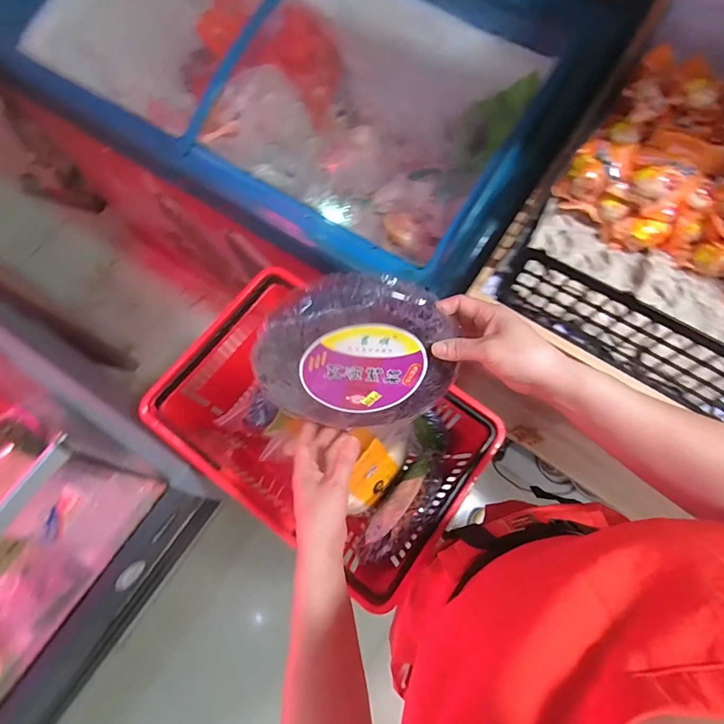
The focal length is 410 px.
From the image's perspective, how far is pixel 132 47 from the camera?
1.019m

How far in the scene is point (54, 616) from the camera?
581 mm

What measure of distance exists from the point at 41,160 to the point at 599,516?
72.04 inches

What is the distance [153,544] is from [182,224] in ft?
2.378

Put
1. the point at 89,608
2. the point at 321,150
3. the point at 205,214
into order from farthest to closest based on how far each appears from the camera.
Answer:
the point at 321,150 → the point at 205,214 → the point at 89,608

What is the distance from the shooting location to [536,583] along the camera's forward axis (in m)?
0.243

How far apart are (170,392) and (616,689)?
633mm

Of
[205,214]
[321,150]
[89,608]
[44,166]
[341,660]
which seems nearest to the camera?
[341,660]

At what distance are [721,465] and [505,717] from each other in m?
0.265

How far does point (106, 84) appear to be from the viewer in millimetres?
1017

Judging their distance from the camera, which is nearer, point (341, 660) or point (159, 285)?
point (341, 660)

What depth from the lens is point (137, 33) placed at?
1.011m

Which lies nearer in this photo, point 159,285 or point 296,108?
point 296,108

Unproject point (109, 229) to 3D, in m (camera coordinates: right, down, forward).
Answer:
(-0.970, -0.508, 1.566)

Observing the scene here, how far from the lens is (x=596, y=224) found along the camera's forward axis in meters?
0.568

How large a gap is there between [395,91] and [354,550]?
0.954 metres

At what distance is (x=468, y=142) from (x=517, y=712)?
0.897m

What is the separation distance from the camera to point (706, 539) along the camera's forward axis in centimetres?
23.2

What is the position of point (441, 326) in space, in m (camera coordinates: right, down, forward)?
(0.073, -0.033, 0.375)

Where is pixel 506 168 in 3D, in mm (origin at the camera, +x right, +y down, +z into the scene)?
(224, -300, 634)

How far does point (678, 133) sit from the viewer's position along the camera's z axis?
0.518 metres

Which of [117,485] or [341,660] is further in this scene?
[117,485]

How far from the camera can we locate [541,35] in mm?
715
